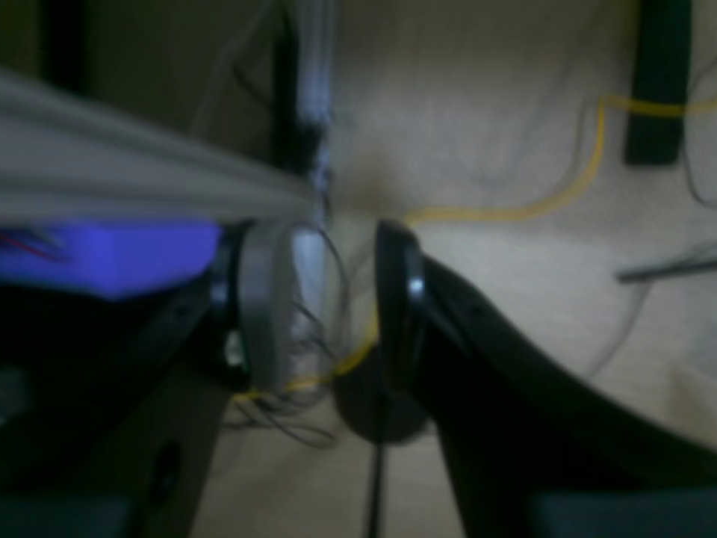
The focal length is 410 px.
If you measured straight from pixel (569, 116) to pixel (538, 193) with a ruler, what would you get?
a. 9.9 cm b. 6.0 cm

a

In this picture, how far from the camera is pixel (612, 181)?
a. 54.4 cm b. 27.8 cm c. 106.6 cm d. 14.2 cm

a

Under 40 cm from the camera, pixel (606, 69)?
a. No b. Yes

a

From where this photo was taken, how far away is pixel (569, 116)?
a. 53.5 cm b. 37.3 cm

a

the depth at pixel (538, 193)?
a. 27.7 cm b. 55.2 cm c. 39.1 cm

b

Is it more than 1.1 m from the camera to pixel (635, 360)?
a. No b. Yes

a

